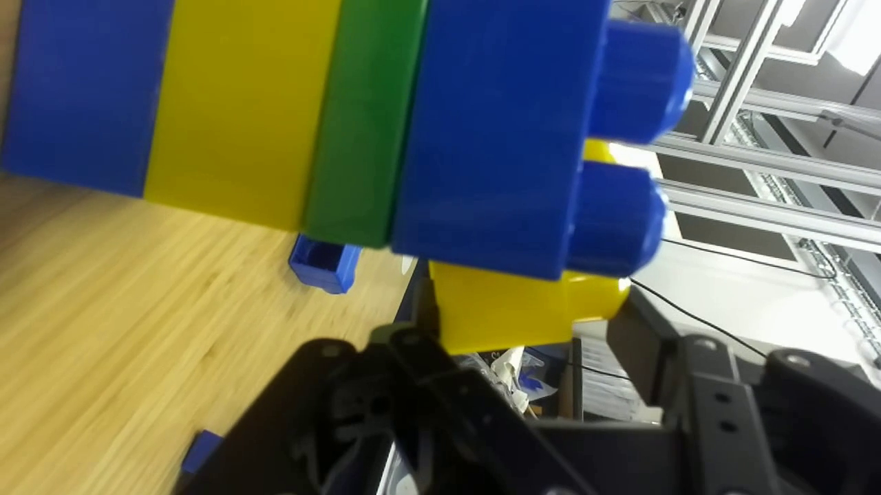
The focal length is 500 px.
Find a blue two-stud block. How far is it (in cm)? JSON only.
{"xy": [503, 210], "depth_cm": 10.6}
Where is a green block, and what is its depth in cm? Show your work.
Location: (372, 74)
Edge pixels: (322, 112), (408, 126)
Size in pixels = √((408 − 322)² + (126 − 112)²) = 87 px
Physical size ≈ 1.9 cm
Depth = focal length × physical size / size in pixels = 500 × 1.9 / 87 = 10.9 cm
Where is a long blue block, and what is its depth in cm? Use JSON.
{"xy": [90, 52], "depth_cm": 11.5}
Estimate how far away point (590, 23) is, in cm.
9.7
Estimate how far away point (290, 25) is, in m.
0.106
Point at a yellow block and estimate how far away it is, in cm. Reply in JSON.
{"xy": [249, 47], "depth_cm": 10.9}
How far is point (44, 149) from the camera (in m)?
0.120
